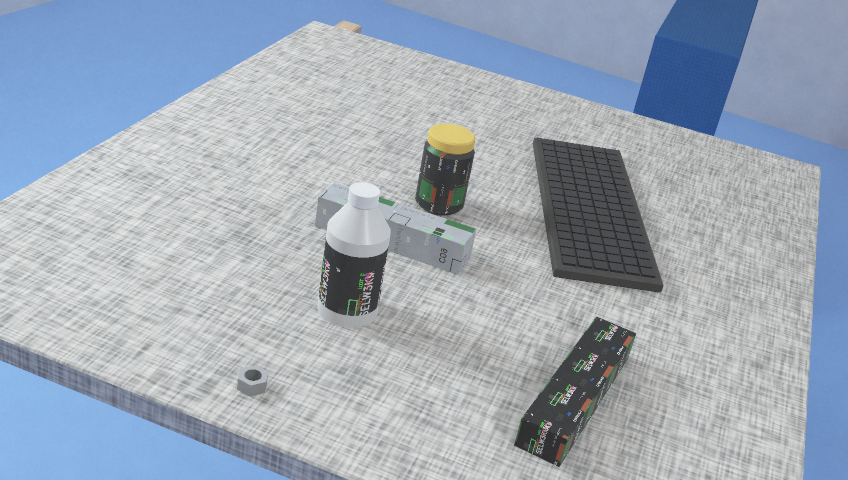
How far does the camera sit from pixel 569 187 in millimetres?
1333

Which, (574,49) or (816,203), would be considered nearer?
(816,203)

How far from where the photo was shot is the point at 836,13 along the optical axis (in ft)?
12.285

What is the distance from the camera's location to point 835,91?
3860 mm

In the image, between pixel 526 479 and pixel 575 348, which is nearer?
pixel 526 479

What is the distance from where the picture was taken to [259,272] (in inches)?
42.49

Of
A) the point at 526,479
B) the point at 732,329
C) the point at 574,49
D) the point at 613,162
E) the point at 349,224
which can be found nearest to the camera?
the point at 526,479

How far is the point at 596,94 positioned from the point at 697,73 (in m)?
1.760

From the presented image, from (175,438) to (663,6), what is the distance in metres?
2.828

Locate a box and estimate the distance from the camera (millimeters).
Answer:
[574, 392], 932 millimeters

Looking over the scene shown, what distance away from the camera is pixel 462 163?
3.966 feet

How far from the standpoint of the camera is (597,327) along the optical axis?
3.378 ft

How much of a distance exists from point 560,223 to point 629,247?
9.0cm

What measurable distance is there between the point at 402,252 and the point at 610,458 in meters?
0.360

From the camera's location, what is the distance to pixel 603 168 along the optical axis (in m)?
1.401

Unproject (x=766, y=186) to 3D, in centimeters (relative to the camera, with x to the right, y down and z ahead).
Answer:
(50.8, -7.9, 147.7)

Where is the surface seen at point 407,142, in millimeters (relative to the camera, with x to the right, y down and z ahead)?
(-23, -138, 1412)

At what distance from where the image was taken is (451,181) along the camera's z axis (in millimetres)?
1218
